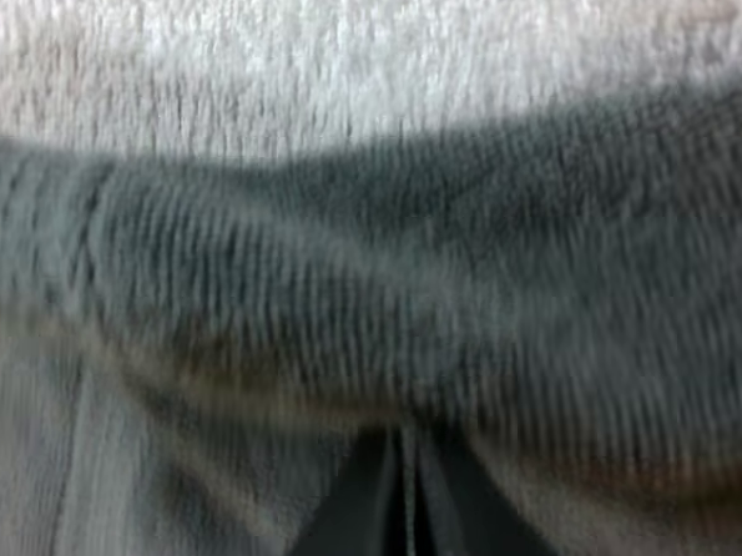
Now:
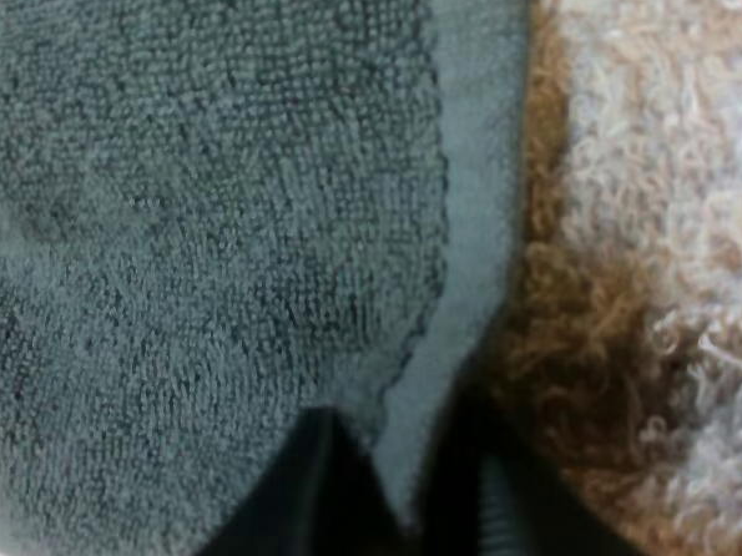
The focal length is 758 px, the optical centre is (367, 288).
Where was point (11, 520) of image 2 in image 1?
out of view
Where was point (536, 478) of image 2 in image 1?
on the gripper
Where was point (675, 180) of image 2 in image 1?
out of view
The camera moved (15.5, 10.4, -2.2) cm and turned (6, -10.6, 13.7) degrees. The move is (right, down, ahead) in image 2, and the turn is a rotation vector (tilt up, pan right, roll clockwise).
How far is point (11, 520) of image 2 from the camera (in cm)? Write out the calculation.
Same point in image 1: out of view, so can't triangulate
Depth by eye ≈ 17.3 cm
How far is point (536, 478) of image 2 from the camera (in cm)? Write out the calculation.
Same point in image 1: it moves with the camera, so can't triangulate
Depth by eye ≈ 8.0 cm
